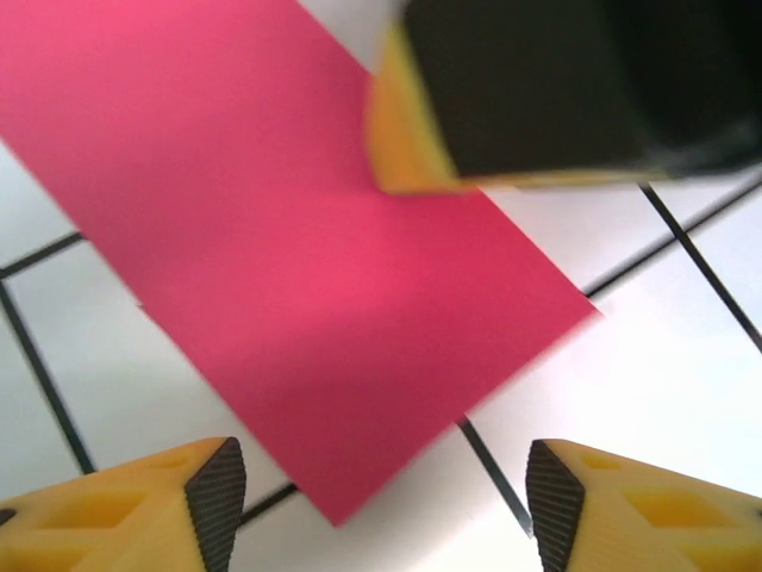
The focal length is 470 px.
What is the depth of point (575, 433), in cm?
14.6
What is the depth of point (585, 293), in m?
0.155
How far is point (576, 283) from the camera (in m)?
0.156
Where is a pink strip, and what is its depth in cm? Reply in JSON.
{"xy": [322, 250], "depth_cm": 15.0}
